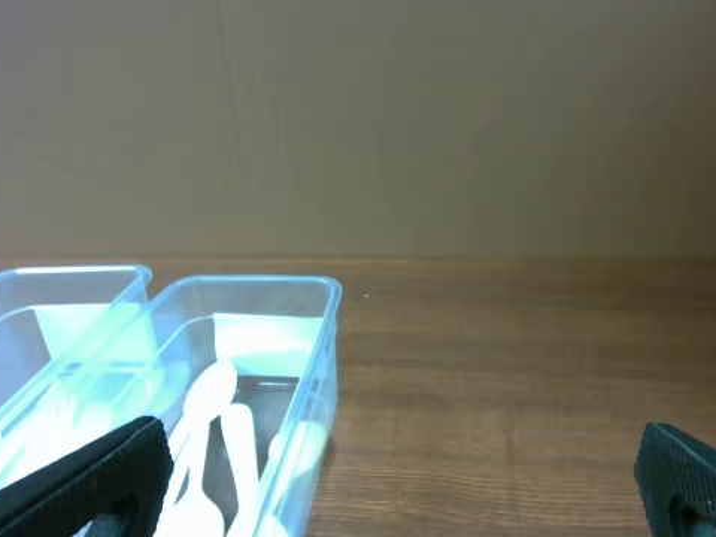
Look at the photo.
What direction, left or right, puts the gripper in line with the container at pixel (x=11, y=325)?

left

What's the depth to the white plastic utensil at pixel (x=236, y=416)?

approximately 346 millimetres

Sideways distance, fingertips to the white plastic utensil at pixel (x=236, y=416)?

left by 121 millimetres

Compute the distance along the gripper's forward axis from the finger tips to the container at pixel (x=11, y=325).

approximately 258 millimetres

